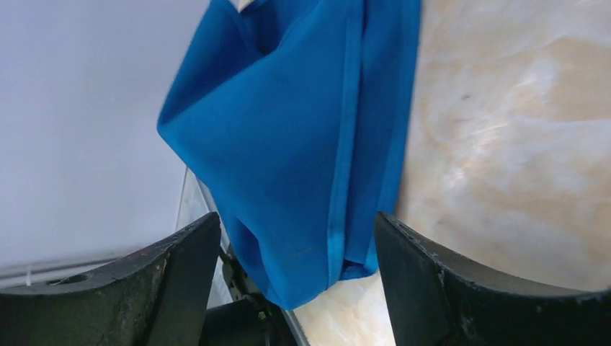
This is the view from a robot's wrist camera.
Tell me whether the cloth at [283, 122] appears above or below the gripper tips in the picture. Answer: Above.
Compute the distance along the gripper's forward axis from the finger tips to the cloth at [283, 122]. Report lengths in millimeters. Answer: ~62 mm.
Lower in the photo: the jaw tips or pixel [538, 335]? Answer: Pixel [538, 335].
